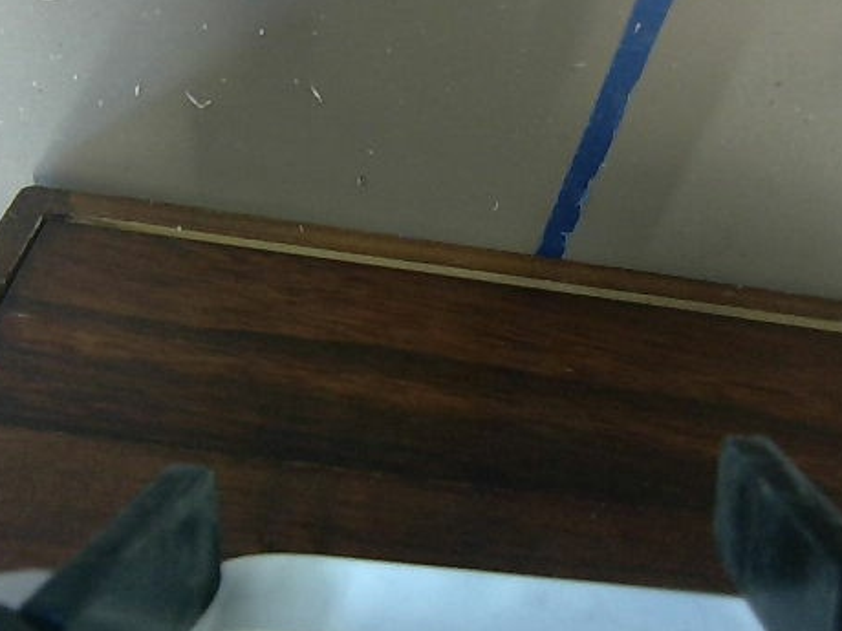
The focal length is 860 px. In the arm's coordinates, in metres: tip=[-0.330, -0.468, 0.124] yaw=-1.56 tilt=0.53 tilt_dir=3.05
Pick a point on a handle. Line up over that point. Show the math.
Handle: pixel (476, 624)
Where the gripper would land: (469, 77)
Offset right in the image ≈ 0.004 m
Offset up in the image ≈ -0.008 m
Image right, in the arm's axes = (cos(yaw), sin(yaw)) = (cos(-1.56), sin(-1.56)) = (0.011, -1.000)
Image up, in the arm's axes = (-sin(yaw), cos(yaw)) = (1.000, 0.011)
Move = offset right × image right + offset up × image up = 0.004 × (0.011, -1.000) + (-0.008) × (1.000, 0.011) = (-0.008, -0.004) m
New position = tip + move = (-0.330, -0.468) + (-0.008, -0.004) = (-0.338, -0.472) m
Length of the move = √((-0.008)² + (-0.004)²) = 0.009 m
Lined up already (within 0.02 m)? 0.009 < 0.02, so yes
